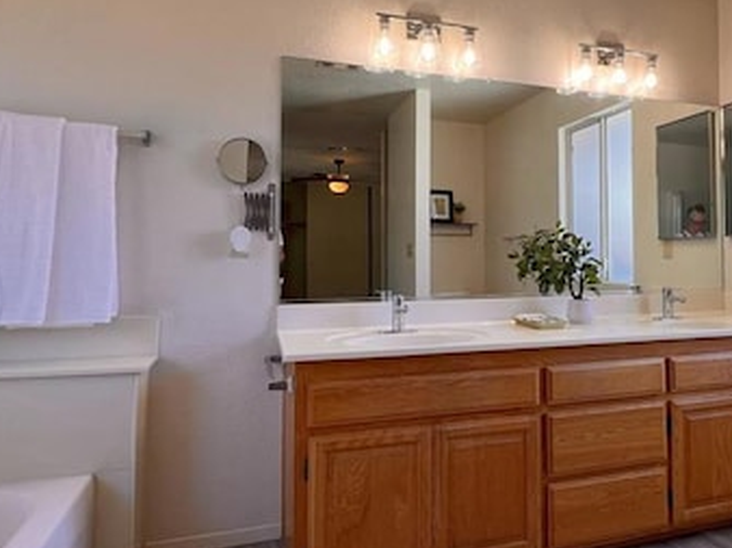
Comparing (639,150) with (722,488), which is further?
(639,150)

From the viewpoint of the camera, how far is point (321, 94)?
2449mm

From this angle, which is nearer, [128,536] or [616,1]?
[128,536]

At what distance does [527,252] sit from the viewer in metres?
2.63

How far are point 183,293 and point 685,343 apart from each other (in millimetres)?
1932

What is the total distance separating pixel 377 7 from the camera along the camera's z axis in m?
2.48

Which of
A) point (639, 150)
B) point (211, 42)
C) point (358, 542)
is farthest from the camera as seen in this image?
point (639, 150)

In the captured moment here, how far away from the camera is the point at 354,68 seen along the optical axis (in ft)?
8.08

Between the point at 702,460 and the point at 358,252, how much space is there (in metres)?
1.59

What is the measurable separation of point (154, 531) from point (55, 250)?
1.08 m

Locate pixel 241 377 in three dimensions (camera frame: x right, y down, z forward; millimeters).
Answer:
(-455, 389, 2417)

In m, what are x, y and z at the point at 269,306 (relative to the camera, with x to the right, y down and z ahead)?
(-0.36, 0.12, 2.43)

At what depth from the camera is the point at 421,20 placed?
2494 millimetres

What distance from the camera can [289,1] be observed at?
2405 millimetres

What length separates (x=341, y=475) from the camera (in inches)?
74.8

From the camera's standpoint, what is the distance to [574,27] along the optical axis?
8.80ft

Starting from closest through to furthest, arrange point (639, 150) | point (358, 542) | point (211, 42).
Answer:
1. point (358, 542)
2. point (211, 42)
3. point (639, 150)

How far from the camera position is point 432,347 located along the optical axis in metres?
1.92

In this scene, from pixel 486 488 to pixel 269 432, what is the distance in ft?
2.93

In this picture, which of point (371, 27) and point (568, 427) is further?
point (371, 27)

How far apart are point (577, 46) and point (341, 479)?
7.20 ft

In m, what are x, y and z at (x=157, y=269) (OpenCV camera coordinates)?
(-0.75, -0.03, 2.35)

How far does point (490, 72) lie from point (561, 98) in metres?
0.38
